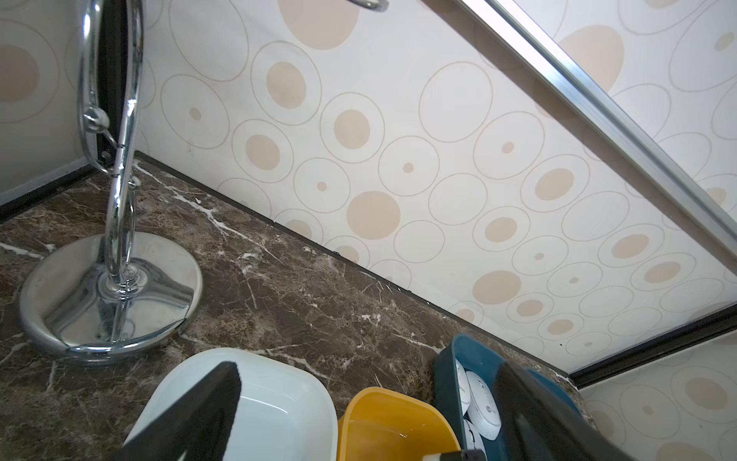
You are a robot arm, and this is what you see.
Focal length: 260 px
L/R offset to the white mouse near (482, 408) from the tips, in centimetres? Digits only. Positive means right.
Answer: 19.2
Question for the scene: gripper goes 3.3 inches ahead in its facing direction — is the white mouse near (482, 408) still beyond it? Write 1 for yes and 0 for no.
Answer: 1
